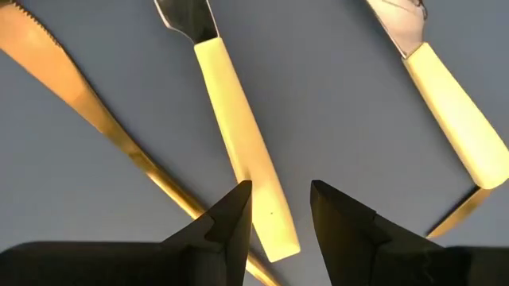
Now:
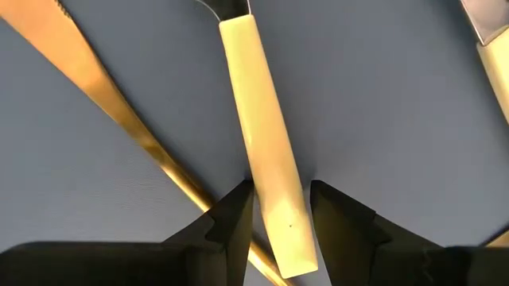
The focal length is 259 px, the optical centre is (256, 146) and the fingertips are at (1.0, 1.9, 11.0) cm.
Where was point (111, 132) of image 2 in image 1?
[97, 141]
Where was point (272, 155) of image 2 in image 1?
[251, 153]
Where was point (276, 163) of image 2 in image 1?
[255, 160]
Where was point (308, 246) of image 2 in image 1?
[290, 231]
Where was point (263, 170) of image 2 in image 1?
[245, 168]
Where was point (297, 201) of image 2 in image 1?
[275, 191]
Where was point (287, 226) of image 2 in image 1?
[269, 214]
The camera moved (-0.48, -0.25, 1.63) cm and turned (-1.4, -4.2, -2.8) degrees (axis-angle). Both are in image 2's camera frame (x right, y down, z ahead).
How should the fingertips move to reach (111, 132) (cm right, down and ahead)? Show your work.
In image 1: (97, 141)
Lens distortion: small, but the parallax is too slight for a reliable depth
Estimated depth: about 9.6 cm
Right of the camera = (x - centre x) * depth / focal length = (111 - 256) * 9.6 / 259 = -5.4 cm
Down from the camera = (y - centre y) * depth / focal length = (132 - 146) * 9.6 / 259 = -0.5 cm
From the fingertips = (right, down, depth) - fingertips = (-5.4, -0.5, 9.6) - (1.0, 1.9, 11.0) = (-6.4, -2.4, -1.4) cm
If I closed now, would that point be between the fingertips? no
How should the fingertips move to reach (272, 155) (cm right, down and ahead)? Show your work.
In image 1: (251, 153)
Lens distortion: small
Corrected for the turn = (251, 153) rotated by (1.4, 4.2, 2.8) degrees = (270, 147)
Disparity in y = 147 - 155 = -8 px, too small to triangulate
Estimated depth: about 9.6 cm
Right of the camera = (x - centre x) * depth / focal length = (272 - 256) * 9.6 / 259 = 0.6 cm
Down from the camera = (y - centre y) * depth / focal length = (155 - 146) * 9.6 / 259 = 0.3 cm
From the fingertips = (right, down, depth) - fingertips = (0.6, 0.3, 9.6) - (1.0, 1.9, 11.0) = (-0.4, -1.6, -1.4) cm
If I closed now, would that point be between the fingertips? no
